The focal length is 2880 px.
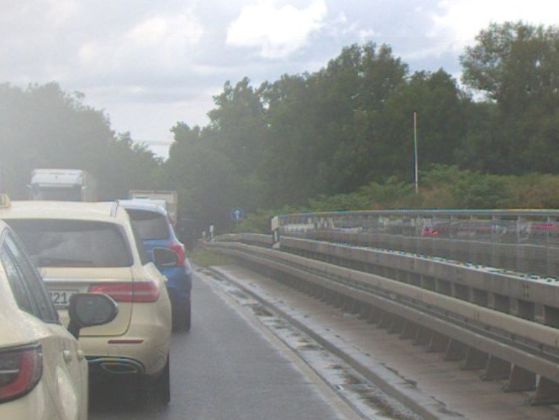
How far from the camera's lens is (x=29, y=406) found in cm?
968

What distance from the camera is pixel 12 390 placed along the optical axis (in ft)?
31.5

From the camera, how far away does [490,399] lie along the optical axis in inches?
805

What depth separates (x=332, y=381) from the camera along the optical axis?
23.4 metres

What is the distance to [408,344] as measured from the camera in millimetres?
27438

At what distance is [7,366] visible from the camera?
9.68 metres

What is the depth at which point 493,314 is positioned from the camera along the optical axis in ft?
69.9

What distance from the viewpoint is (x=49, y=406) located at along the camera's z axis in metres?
9.70
